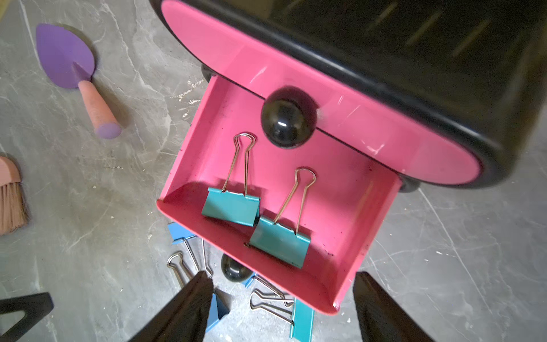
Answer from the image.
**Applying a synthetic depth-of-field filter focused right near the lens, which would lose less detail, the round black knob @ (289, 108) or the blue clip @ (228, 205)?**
the round black knob

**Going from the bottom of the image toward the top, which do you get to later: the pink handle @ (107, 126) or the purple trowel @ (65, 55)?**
the purple trowel

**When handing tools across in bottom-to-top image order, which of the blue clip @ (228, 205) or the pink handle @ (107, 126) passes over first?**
the blue clip

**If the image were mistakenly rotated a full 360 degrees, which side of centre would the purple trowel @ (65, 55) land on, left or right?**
left

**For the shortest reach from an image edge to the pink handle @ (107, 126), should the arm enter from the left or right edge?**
left

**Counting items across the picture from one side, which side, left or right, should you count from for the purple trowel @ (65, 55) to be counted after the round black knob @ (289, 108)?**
right

